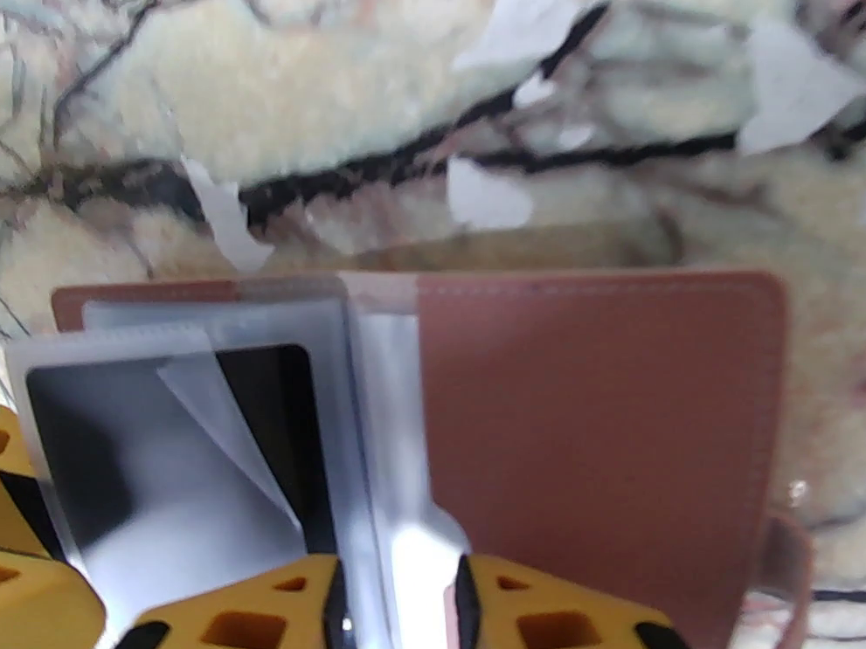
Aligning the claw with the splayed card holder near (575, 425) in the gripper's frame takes 23 mm right and 23 mm up.
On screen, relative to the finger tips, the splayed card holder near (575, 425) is higher.
